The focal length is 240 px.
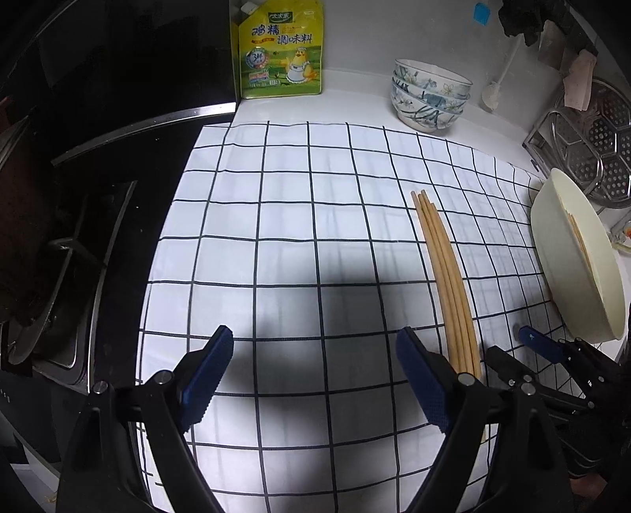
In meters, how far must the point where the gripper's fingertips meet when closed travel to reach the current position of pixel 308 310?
0.041

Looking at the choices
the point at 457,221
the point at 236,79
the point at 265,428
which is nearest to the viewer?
the point at 265,428

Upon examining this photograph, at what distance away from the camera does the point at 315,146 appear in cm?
24.0

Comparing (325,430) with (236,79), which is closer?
(325,430)

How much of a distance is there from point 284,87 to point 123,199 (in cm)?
27.6

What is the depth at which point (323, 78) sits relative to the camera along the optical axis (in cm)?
31.3

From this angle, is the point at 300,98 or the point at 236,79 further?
the point at 300,98

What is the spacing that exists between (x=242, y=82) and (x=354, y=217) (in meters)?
0.285

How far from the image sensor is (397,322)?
173 millimetres

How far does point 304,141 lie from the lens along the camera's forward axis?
0.241 meters

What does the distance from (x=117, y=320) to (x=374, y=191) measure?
26.7 centimetres

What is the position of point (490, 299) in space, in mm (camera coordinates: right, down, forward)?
(173, 34, 190)

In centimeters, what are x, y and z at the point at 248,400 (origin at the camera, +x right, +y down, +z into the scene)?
(-4.4, 9.0, 13.8)

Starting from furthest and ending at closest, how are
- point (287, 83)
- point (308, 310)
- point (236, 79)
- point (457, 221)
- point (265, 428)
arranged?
1. point (287, 83)
2. point (236, 79)
3. point (457, 221)
4. point (308, 310)
5. point (265, 428)

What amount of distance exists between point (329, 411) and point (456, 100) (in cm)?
36.9

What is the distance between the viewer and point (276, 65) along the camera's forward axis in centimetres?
26.5

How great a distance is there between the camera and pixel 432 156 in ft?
0.854

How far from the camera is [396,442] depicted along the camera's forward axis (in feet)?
0.434

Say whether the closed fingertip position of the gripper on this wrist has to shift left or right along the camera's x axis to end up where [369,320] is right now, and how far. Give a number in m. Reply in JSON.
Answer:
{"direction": "right", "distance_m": 0.041}

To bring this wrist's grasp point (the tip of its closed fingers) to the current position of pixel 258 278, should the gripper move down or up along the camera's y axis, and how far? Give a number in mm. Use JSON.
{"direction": "up", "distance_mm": 25}

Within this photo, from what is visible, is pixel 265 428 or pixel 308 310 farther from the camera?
pixel 308 310

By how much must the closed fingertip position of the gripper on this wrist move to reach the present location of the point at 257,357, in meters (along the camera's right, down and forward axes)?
(-0.039, 0.028, 0.021)

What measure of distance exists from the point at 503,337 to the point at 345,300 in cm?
16.6

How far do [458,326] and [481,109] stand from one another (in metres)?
0.478

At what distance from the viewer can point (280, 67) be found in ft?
0.880

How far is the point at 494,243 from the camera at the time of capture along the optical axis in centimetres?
22.0

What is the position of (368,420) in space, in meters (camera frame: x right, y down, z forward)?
(0.037, 0.108, 0.139)
